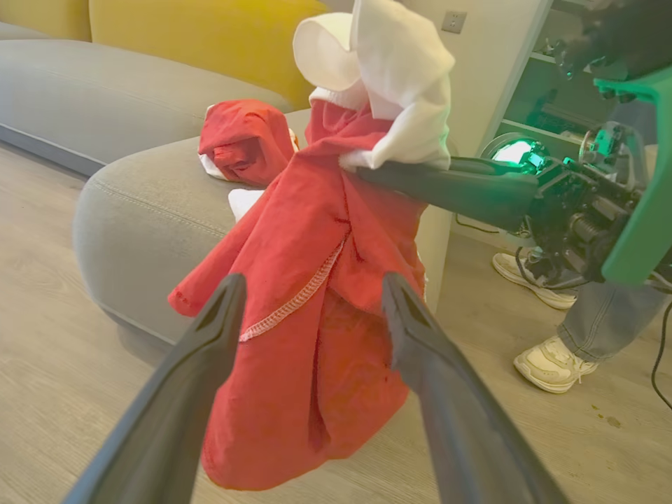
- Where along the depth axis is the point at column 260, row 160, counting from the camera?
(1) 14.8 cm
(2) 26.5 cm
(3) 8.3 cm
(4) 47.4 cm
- (4)
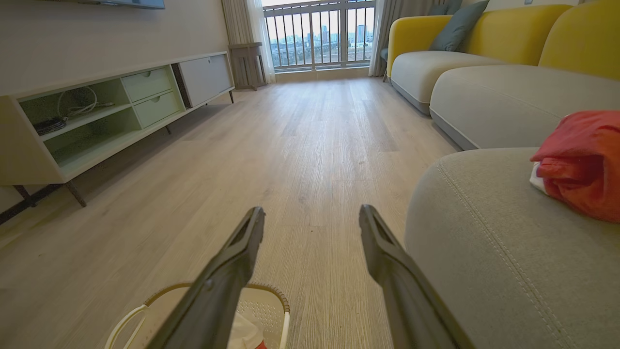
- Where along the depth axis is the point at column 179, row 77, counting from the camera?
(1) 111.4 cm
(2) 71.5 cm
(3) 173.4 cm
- (3)
